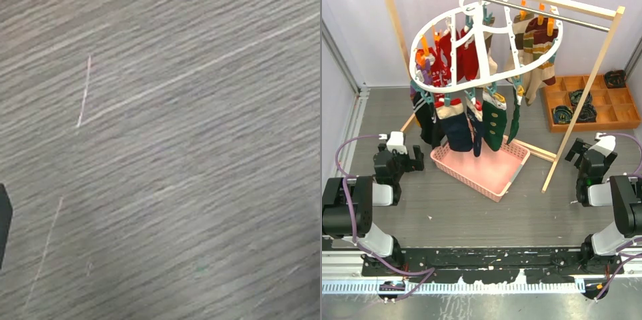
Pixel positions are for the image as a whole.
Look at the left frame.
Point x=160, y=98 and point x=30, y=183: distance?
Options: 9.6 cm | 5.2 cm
5.2 cm
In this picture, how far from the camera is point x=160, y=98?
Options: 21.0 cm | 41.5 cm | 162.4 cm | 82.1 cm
21.0 cm
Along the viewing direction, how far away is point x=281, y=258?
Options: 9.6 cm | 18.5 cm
18.5 cm
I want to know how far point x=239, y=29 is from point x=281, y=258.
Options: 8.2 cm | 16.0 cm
8.2 cm
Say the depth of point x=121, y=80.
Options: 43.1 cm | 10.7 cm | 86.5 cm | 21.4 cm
21.4 cm
